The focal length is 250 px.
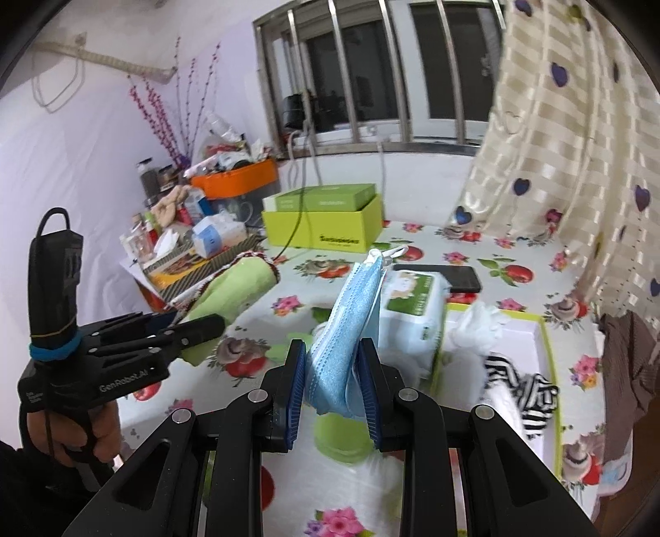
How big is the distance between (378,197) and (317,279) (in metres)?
0.267

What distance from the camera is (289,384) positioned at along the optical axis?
86 millimetres

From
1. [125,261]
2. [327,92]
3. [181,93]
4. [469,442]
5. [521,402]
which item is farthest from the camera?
[125,261]

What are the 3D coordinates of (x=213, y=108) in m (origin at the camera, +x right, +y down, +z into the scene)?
(-0.451, -0.673, 0.745)

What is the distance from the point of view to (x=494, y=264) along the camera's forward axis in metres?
0.444

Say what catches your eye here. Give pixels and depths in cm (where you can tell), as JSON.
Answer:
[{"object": "striped fabric", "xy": [524, 390], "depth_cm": 19.1}, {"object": "blue face masks", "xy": [350, 326], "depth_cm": 11.7}, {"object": "green cloth", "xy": [234, 291], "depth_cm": 19.4}, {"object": "tray", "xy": [550, 372]}, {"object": "black phone", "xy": [458, 279], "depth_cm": 41.1}]

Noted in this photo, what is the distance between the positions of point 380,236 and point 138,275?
786mm

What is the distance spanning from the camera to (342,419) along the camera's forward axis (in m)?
0.192

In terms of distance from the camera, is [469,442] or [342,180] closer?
[469,442]

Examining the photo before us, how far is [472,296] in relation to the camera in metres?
0.380

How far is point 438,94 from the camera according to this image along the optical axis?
47.6 centimetres

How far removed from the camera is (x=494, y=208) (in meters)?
0.467

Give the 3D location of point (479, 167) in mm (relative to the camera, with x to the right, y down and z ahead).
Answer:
(334, -253, 454)

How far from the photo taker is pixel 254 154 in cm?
72.1

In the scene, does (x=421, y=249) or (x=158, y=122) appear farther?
(x=158, y=122)

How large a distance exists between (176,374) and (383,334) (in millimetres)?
315

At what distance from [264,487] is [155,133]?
1149 millimetres

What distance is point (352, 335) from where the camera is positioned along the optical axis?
4.55 inches
